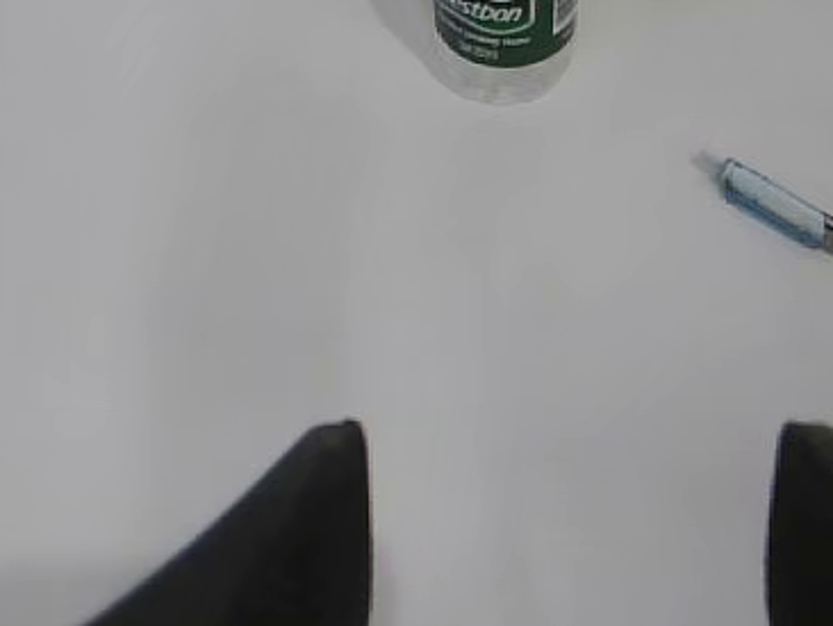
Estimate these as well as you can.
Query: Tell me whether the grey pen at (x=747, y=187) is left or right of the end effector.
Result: Confirmed: right.
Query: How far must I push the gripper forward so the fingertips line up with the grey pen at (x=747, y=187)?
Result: 31.3cm more.
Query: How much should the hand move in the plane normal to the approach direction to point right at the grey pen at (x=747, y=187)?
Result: You'd move 7.7cm right and 8.0cm down.
